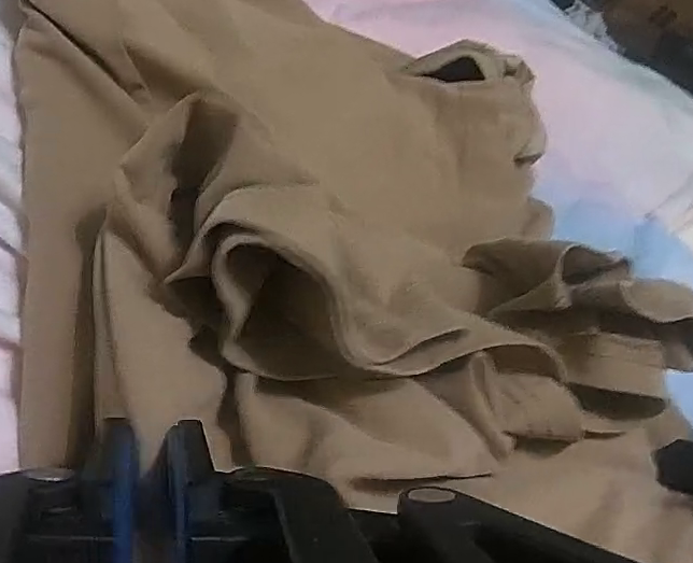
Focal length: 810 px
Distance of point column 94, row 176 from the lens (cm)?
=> 24.3 centimeters
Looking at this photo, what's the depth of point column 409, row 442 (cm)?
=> 20.8 centimeters
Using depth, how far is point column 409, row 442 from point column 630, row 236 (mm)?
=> 330 millimeters
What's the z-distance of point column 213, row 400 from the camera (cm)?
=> 18.9 centimeters
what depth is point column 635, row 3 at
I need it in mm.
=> 1703 millimeters
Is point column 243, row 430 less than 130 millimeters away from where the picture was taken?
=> No
